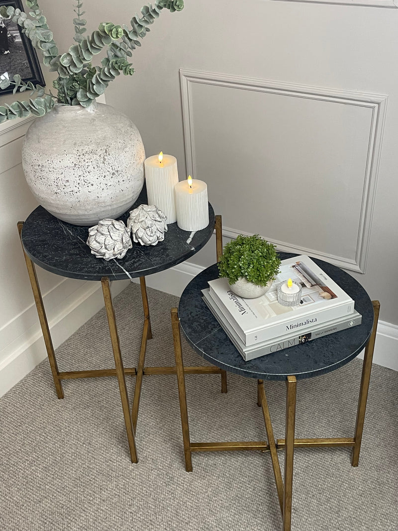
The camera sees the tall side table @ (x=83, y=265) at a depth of 174.6 centimetres.
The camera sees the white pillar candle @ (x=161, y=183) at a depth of 183.9 centimetres.
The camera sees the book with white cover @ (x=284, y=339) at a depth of 166.0 centimetres.
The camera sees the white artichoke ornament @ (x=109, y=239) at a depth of 173.3 centimetres.
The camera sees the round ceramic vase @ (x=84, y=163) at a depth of 171.8 centimetres.
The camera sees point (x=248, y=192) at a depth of 218.8 centimetres.
